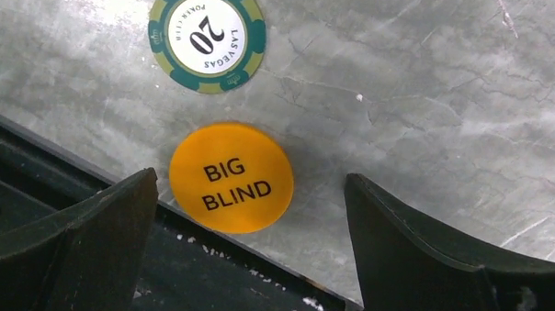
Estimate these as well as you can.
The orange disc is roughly 48 millimetres across.
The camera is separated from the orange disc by 153 millimetres.
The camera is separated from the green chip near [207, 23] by 132 millimetres.
